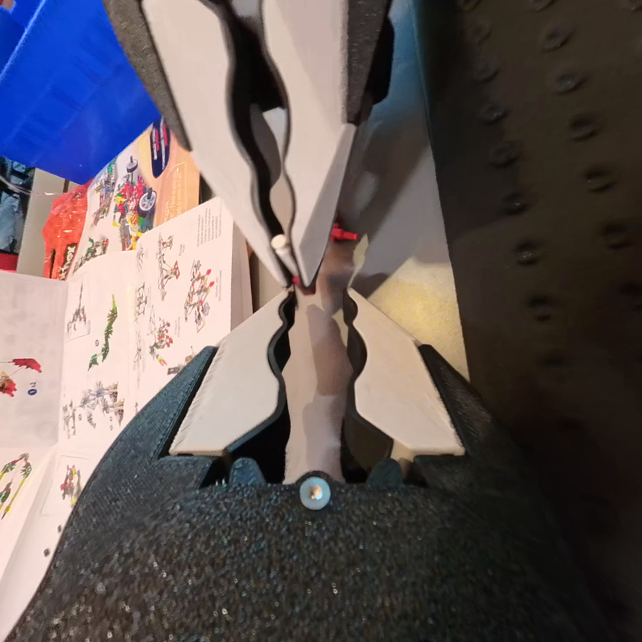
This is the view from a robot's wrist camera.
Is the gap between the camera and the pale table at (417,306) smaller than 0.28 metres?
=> yes
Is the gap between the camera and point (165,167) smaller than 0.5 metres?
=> yes
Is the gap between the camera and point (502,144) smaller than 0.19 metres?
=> yes
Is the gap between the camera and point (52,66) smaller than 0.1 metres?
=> no
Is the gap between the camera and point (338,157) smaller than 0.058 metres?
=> no
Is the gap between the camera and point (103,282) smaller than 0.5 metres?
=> yes
